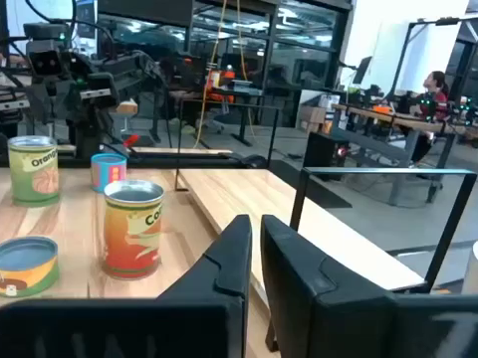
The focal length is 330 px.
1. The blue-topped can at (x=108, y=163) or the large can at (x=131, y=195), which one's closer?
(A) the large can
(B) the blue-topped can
A
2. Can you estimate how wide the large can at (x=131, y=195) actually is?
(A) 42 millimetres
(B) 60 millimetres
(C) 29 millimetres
B
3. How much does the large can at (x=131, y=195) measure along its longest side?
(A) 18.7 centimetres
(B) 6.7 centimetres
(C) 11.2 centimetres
C
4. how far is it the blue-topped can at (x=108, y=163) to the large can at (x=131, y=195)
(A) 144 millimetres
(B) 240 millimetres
B
